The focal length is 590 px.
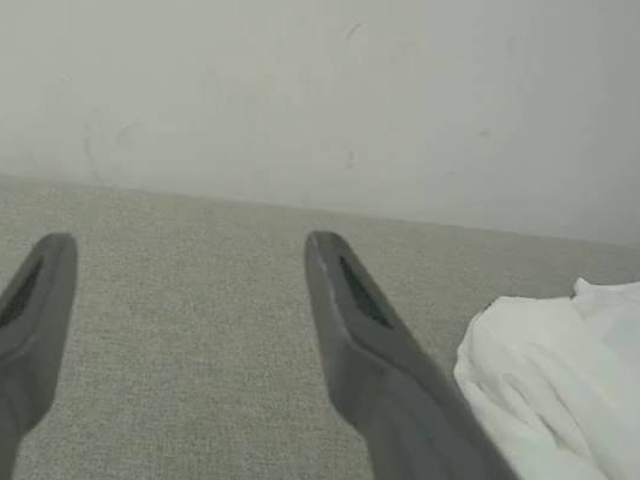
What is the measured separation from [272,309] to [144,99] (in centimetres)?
30.2

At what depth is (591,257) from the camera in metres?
0.502

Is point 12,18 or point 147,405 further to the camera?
point 12,18

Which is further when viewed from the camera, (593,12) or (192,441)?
(593,12)

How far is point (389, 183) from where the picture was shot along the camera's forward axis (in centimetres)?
63.1

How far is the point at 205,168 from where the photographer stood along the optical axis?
58.9cm

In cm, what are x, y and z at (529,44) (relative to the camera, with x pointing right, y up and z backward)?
(19.1, 18.1, -56.9)

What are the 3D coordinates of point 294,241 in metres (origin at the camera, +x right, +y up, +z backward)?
(-0.019, -0.001, -0.413)

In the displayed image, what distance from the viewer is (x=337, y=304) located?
0.280 ft

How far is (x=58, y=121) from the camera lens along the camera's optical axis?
0.537 meters

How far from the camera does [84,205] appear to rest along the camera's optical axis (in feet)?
1.306

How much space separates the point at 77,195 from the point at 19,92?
0.604 feet

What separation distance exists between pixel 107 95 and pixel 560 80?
1.425 feet

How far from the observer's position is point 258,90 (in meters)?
0.552

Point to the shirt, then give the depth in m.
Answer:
(621, 395), 0.250 m

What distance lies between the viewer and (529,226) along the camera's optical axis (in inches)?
27.05

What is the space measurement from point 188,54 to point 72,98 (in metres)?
0.121

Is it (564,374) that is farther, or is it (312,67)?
(312,67)
